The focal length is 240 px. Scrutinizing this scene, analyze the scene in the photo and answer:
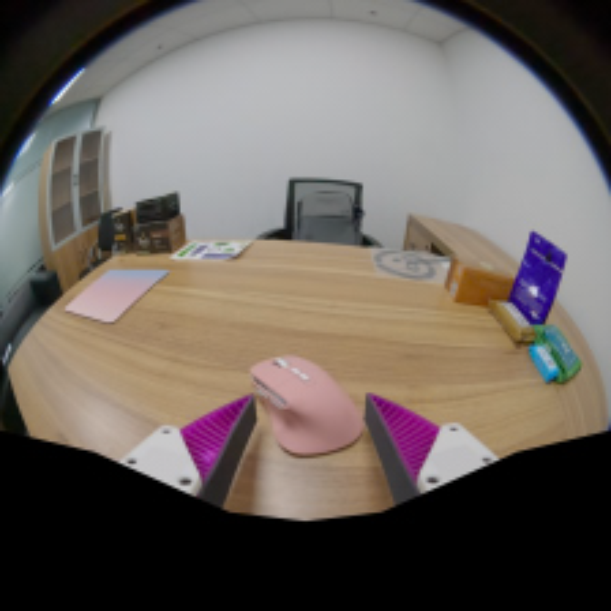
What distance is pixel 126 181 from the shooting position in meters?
1.59

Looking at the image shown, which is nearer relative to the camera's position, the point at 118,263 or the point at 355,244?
the point at 118,263

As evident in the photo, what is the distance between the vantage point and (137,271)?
49.1 cm

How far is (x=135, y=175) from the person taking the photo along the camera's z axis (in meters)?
1.56

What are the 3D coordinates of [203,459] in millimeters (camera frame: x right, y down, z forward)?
(-44, 67, 79)

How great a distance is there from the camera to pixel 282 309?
0.37 metres

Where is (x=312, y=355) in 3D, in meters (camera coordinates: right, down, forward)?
(0.008, 0.062, 0.287)

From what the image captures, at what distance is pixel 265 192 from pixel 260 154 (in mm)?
304

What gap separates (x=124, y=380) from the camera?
22.2 cm

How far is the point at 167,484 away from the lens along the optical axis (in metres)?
0.05

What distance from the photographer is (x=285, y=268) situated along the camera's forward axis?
497mm

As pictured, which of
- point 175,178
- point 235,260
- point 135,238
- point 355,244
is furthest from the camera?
point 175,178

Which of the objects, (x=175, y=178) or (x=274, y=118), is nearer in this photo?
(x=274, y=118)

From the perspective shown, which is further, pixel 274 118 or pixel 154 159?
pixel 154 159

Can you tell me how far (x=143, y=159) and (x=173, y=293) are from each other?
83.38 inches

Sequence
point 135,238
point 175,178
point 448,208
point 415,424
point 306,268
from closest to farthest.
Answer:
point 415,424 < point 306,268 < point 135,238 < point 448,208 < point 175,178

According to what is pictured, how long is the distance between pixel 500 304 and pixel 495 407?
10.14 inches

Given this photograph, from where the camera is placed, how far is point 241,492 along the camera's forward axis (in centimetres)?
14.2

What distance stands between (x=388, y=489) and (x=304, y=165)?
1.75m

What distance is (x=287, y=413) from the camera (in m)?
0.19

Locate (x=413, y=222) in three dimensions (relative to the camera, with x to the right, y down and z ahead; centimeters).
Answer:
(58.8, -45.3, 116.1)

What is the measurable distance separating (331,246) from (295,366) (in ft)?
1.53

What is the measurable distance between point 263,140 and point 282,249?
133.4 centimetres
